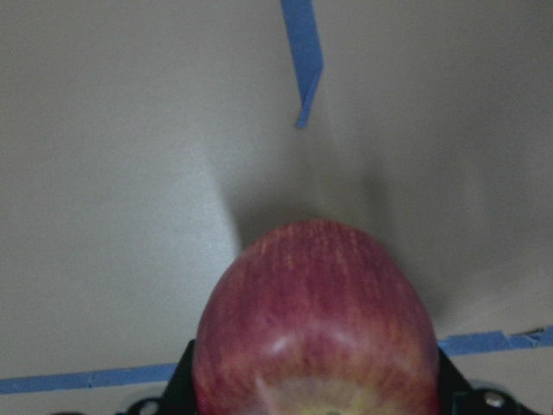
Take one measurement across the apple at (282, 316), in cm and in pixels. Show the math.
Real size ≈ 7.0 cm
Opposite edges: (201, 316), (428, 316)
Size in pixels = 428 - 201 = 227 px
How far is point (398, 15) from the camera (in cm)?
12.7
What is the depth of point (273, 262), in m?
0.123
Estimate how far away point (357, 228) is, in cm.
15.3
